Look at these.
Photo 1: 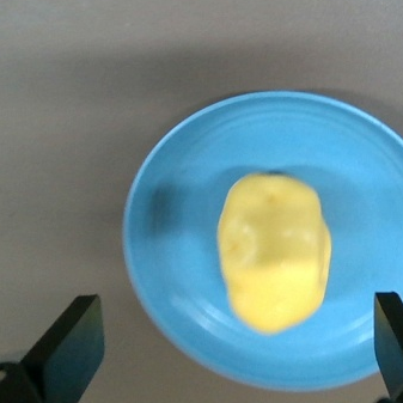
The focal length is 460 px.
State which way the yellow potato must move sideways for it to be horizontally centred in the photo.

left

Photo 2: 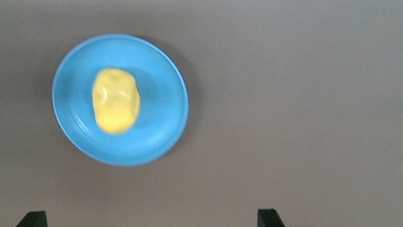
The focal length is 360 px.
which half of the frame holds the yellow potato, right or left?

left

